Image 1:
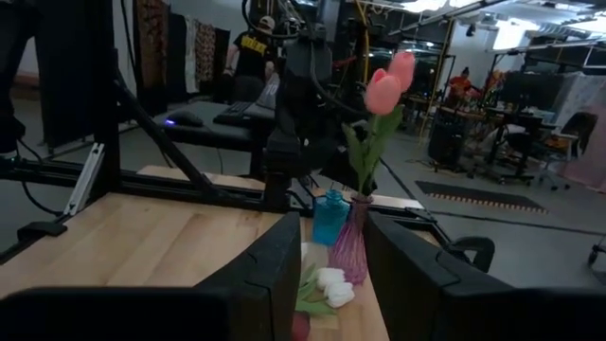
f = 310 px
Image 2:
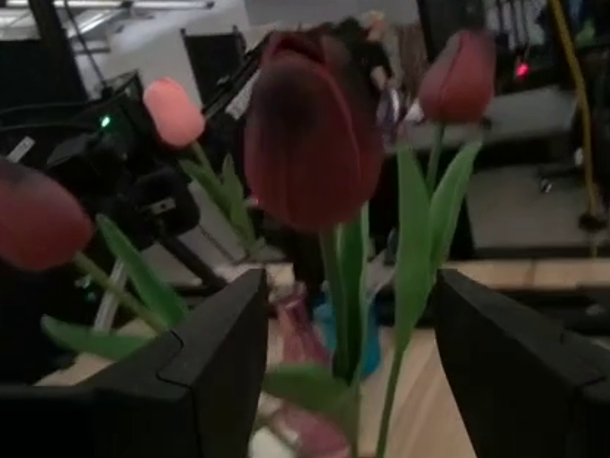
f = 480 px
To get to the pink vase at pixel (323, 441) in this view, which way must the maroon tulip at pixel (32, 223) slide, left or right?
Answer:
Right
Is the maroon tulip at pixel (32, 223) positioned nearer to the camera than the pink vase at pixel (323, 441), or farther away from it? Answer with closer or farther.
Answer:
Closer
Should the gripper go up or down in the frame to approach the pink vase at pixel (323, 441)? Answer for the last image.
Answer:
Down
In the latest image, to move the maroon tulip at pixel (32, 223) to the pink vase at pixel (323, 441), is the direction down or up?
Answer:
Down
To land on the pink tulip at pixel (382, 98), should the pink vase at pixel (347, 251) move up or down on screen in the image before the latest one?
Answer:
Up
